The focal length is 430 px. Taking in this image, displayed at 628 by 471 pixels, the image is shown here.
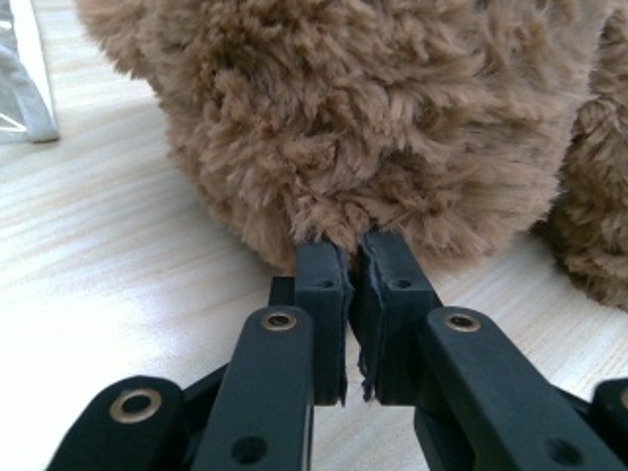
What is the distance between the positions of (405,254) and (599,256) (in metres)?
0.13

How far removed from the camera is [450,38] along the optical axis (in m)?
0.08

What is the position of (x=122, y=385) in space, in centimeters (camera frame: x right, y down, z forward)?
(-2.7, 2.2, 6.0)

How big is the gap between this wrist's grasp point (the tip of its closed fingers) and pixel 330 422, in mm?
49

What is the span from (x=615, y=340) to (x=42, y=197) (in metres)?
0.23

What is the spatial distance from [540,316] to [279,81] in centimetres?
14.2

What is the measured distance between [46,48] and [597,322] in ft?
0.99

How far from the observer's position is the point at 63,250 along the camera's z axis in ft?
0.48

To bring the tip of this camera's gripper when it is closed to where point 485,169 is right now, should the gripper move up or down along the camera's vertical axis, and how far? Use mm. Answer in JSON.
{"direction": "up", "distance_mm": 23}

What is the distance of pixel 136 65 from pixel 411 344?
0.318 ft

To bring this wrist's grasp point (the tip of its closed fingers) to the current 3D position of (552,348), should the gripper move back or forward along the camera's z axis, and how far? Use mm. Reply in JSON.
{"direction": "forward", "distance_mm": 48}

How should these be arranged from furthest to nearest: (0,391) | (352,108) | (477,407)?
(0,391), (352,108), (477,407)

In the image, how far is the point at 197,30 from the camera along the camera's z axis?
0.09m

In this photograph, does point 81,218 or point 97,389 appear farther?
point 81,218

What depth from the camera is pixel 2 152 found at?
170 millimetres

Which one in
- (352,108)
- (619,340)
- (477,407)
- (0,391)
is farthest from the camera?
(619,340)

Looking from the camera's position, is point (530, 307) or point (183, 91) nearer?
point (183, 91)

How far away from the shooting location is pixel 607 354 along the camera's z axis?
0.17 metres

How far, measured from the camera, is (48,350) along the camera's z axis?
12.2 cm

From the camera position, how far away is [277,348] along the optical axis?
2.57 inches

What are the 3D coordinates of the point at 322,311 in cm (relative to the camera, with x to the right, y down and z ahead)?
(0.2, 1.4, 7.9)

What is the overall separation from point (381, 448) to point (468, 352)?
7.4 centimetres

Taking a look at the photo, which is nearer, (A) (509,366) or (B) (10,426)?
(A) (509,366)

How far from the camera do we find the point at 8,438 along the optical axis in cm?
10.6

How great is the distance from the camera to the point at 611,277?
0.576ft

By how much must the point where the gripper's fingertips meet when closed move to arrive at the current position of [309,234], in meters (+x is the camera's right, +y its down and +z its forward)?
(-0.009, -0.008, -0.015)

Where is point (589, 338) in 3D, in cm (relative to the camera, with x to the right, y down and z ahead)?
(10.9, 4.1, 16.9)
